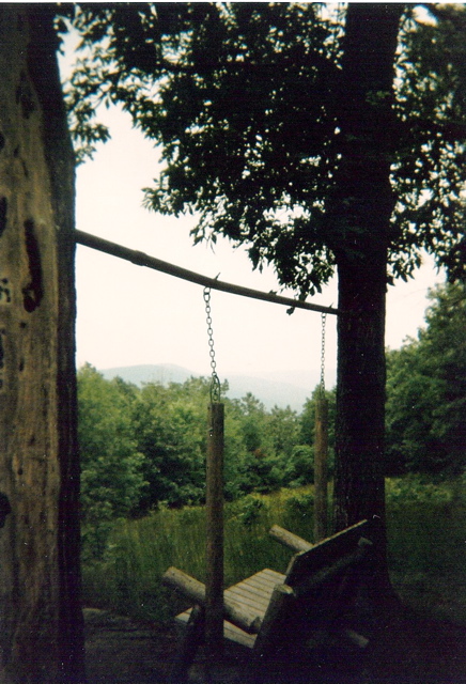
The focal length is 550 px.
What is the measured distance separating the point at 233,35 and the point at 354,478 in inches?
156

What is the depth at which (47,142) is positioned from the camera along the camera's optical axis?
1705mm

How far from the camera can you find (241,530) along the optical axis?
259 inches

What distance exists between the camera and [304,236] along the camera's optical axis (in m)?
4.45

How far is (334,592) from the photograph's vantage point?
3309 millimetres

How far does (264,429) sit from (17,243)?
13.5 metres

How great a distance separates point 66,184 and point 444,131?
400cm

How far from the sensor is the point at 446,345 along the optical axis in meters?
10.8

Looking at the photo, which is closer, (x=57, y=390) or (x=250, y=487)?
(x=57, y=390)

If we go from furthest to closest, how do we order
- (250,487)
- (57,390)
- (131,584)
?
(250,487) > (131,584) > (57,390)

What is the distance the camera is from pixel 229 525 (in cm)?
695

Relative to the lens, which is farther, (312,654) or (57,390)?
(312,654)

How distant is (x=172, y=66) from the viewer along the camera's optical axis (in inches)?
192

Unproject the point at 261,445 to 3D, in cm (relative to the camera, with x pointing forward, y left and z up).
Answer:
(1412, -72, -263)

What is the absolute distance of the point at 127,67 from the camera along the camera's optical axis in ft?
15.5

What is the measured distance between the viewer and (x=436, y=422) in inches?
428

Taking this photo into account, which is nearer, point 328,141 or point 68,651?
point 68,651

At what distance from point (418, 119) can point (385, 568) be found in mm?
3847

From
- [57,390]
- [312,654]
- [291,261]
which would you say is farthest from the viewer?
[291,261]

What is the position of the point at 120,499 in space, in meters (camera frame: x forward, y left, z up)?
(6.99, 1.42, -1.99)

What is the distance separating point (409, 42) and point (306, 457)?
9792 millimetres

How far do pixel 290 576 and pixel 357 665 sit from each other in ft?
4.63

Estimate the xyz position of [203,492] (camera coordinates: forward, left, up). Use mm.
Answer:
(11617, 617, -3152)
